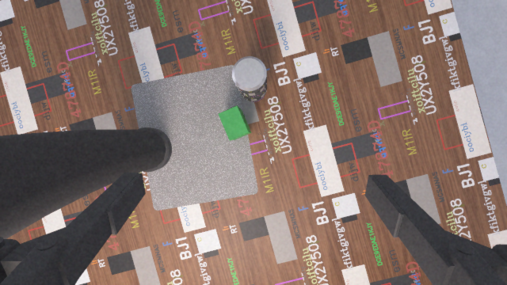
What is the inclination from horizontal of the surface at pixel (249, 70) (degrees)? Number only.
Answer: 0
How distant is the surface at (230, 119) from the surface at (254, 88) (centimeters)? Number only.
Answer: 8
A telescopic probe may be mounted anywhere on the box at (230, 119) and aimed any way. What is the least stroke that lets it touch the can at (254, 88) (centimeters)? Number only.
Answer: 2
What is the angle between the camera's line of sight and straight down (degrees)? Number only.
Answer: 3
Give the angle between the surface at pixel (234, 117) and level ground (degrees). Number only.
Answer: 0
